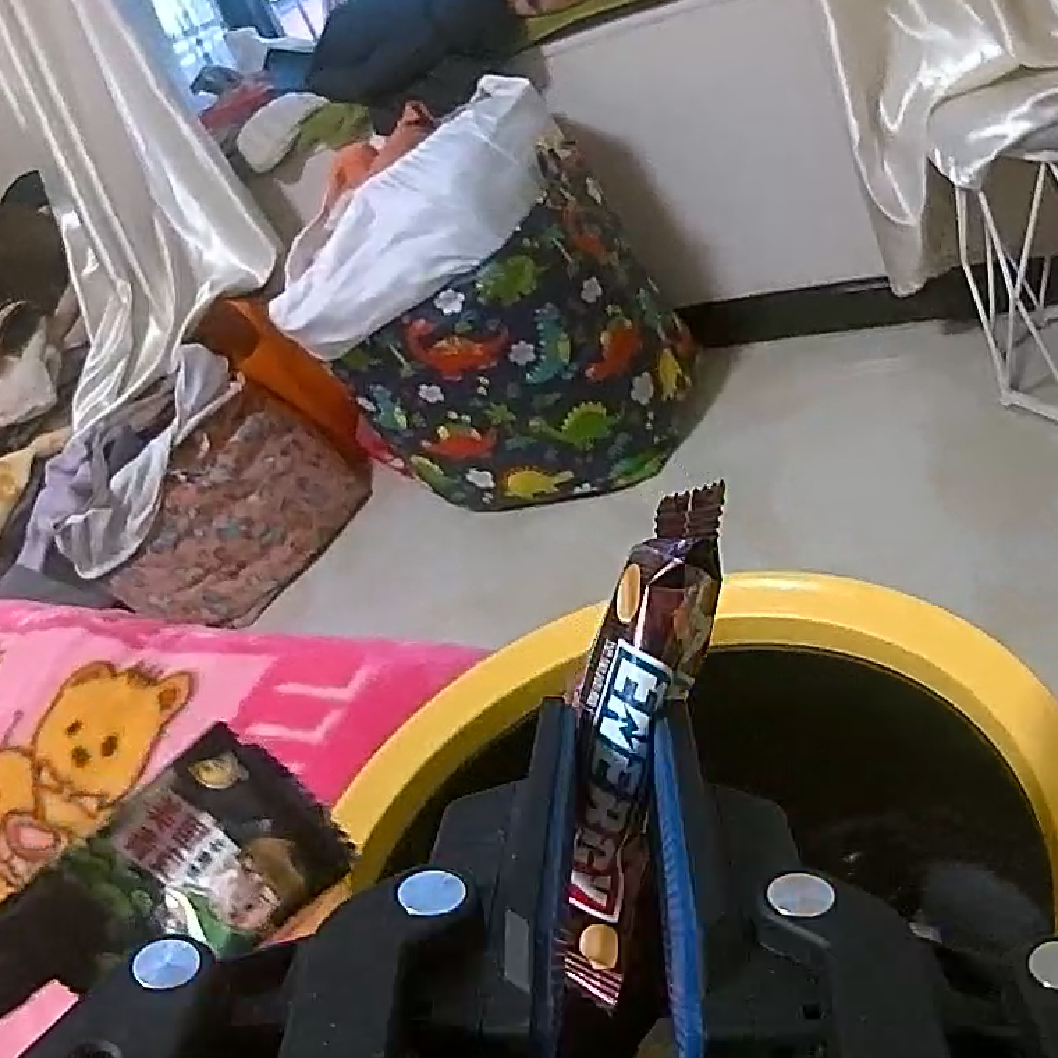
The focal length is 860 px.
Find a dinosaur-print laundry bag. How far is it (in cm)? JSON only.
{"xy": [529, 372], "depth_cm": 120.2}
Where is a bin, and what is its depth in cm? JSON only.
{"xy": [869, 674], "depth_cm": 29.1}
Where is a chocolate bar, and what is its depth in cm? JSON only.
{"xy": [645, 656], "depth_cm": 11.9}
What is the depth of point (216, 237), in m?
1.602
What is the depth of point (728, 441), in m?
1.355
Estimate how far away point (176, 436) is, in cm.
137.8
